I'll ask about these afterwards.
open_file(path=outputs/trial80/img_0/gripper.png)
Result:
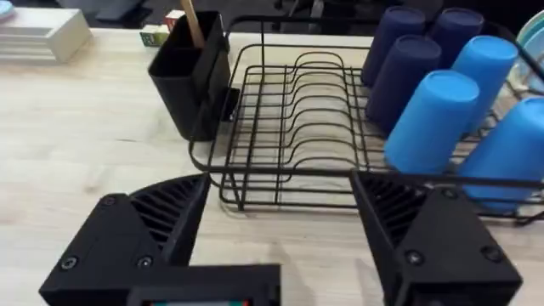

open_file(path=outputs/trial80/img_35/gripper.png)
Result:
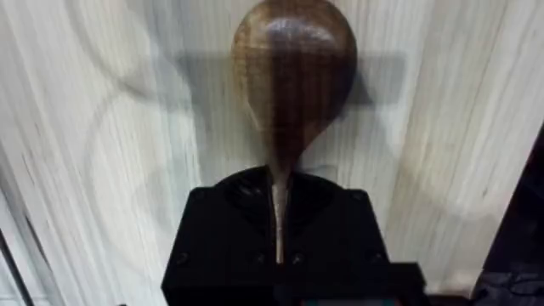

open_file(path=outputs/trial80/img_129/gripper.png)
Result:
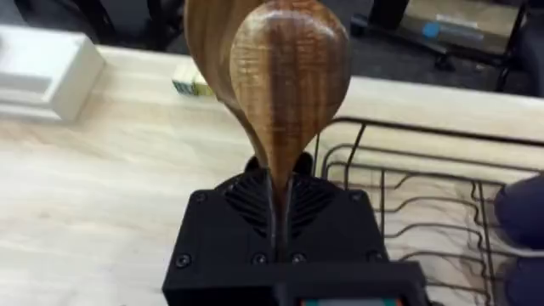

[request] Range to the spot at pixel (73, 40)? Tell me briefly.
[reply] Looks like 41.5 centimetres.
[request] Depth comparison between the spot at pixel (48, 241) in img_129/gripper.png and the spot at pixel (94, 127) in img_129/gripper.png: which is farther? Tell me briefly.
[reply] The spot at pixel (94, 127) in img_129/gripper.png is the farther one.
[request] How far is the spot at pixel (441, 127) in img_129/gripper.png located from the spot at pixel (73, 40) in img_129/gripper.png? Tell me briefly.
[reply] My estimate is 50.3 centimetres.
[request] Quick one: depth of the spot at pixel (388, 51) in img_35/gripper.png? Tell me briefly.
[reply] Around 17.5 centimetres.
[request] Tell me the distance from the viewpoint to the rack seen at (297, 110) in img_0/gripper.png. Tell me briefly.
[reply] 47.4 centimetres from the camera.
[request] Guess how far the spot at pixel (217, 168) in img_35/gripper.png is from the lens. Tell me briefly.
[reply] It's about 20.7 centimetres away.
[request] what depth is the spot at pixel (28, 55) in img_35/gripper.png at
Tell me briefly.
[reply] It's about 17.5 centimetres away.
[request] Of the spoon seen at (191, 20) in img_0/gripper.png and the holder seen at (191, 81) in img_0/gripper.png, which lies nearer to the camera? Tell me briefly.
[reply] The holder is nearer.
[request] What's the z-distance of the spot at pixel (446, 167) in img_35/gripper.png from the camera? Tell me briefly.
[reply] The depth is 20.7 centimetres.
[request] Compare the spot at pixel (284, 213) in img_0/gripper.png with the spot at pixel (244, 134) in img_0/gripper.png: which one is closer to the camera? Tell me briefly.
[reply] The spot at pixel (284, 213) in img_0/gripper.png is the nearer one.
